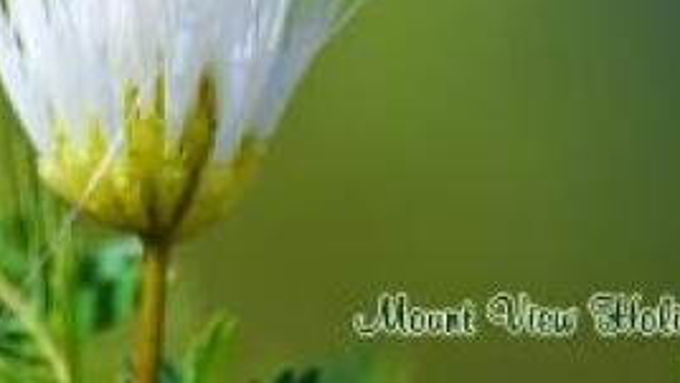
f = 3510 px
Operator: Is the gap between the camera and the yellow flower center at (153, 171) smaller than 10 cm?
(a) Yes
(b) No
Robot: b
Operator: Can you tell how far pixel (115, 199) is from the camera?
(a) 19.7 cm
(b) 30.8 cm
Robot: a
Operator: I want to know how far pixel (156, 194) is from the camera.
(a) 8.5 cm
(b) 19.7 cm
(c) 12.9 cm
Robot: b
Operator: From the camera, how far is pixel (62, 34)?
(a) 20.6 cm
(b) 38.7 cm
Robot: a
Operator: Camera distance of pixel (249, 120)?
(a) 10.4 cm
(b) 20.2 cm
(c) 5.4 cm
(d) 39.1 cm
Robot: b
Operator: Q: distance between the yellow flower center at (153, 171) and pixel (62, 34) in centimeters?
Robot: 1.2 cm
